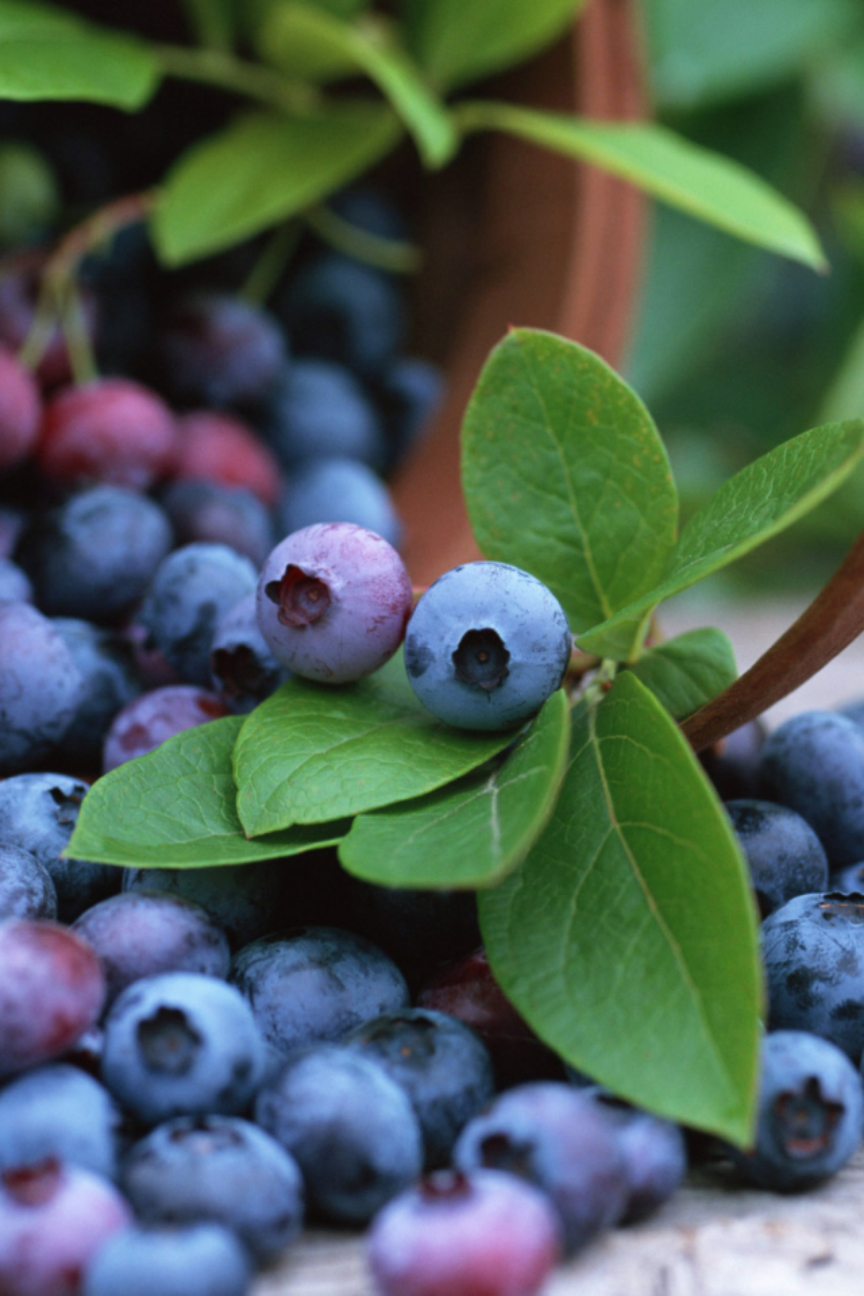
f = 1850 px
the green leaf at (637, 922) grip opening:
2 centimeters
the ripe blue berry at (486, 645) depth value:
17 centimeters
